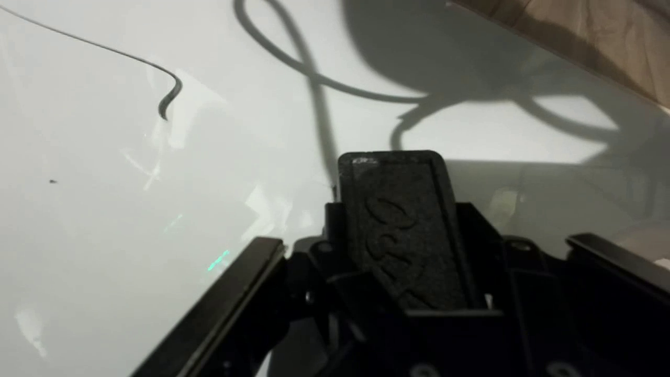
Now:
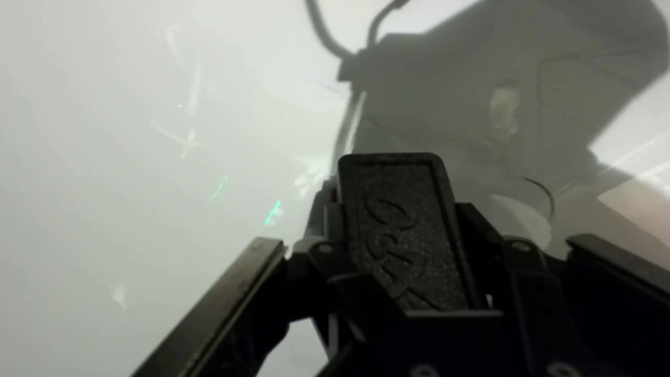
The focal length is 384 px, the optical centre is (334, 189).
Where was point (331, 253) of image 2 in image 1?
on the gripper
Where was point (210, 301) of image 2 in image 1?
on the gripper
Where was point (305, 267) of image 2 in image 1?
on the gripper
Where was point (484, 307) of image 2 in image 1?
on the gripper
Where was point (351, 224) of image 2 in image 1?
on the gripper
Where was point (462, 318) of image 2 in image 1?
on the gripper
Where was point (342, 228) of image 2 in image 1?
on the gripper
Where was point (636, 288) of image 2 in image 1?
on the gripper
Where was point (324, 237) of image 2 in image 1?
on the gripper
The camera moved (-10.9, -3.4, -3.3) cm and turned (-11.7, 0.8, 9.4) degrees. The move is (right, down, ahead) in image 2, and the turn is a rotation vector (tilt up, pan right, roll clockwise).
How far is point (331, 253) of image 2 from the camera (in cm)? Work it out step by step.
In image 1: it moves with the camera, so can't triangulate
Estimated depth ≈ 12.0 cm
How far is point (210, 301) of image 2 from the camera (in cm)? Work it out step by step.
In image 1: it moves with the camera, so can't triangulate
Estimated depth ≈ 9.7 cm
